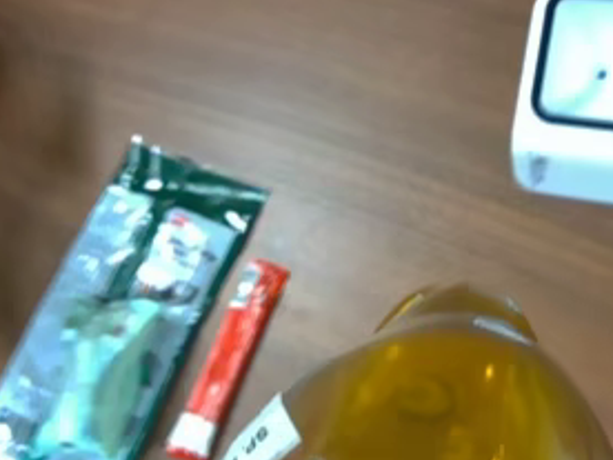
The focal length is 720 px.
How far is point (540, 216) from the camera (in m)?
0.494
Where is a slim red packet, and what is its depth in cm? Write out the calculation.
Pixel: (267, 276)
Opposite edges: (184, 459), (268, 263)
Size in pixels = sqrt((268 - 184)^2 + (459 - 263)^2) = 213 px
Actual size ≈ 15.2 cm
Depth = focal length * actual size / size in pixels = 720 * 15.2 / 213 = 51.4 cm
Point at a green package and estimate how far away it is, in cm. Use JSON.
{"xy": [65, 423], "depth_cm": 49.5}
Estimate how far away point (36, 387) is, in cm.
54.9
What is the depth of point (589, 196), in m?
0.482
